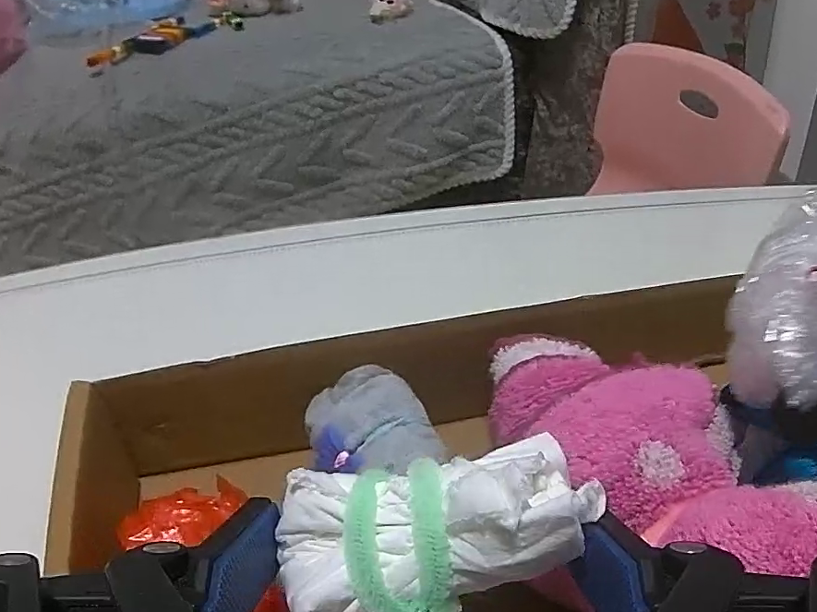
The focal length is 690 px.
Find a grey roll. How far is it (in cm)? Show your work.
Pixel: (374, 423)
Endpoints: (309, 443), (423, 406)
Size in pixels = √((423 − 309)² + (443 − 406)²) = 120 px
Actual size ≈ 3.6 cm
Depth = focal length × actual size ÷ size in pixels = 690 × 3.6 ÷ 120 = 20.7 cm
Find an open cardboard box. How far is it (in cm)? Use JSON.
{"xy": [96, 450], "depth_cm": 18.6}
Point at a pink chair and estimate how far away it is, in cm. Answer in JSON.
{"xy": [689, 118], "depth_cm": 71.2}
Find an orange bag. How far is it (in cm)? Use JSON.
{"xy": [179, 515], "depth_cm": 15.7}
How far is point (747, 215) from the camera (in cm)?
39.6
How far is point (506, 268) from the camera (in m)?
0.340
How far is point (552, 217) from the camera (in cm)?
38.0
